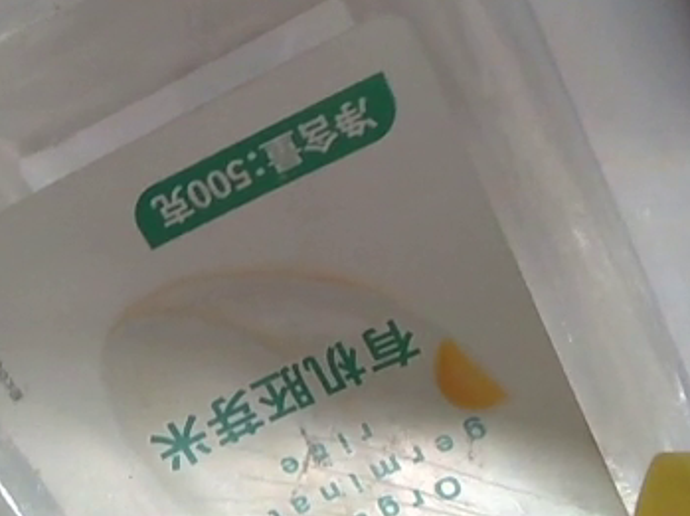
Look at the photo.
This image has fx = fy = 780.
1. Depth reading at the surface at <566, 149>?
13.7 centimetres.
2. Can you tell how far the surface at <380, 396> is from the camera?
9.3 centimetres.
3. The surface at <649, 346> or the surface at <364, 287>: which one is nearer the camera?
The surface at <364, 287>.
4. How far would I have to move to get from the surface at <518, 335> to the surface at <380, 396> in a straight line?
1.7 centimetres.
